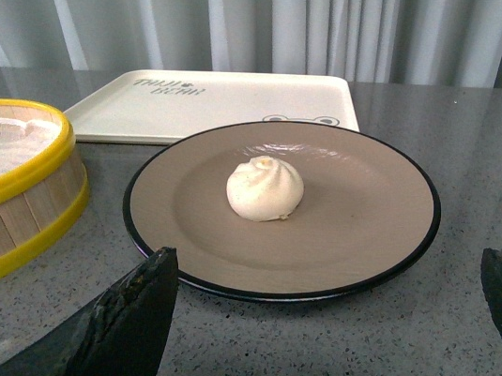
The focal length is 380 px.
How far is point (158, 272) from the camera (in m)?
0.085
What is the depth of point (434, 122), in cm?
52.0
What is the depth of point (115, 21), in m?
0.693
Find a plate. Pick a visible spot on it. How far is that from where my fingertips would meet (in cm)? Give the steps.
Where the fingertips would meet: pixel (320, 259), depth ≈ 10.0 cm
Plate: pixel (367, 217), depth ≈ 27.8 cm
Ahead = object depth - fingertip depth = 27.8 - 10.0 = 17.8 cm
Right of the fingertips ≈ 4.9 cm
Down from the fingertips ≈ 0.9 cm
Straight-line distance = sqrt(ahead^2 + right^2 + down^2) = sqrt(17.8^2 + 4.9^2 + 0.9^2) = 18.5 cm
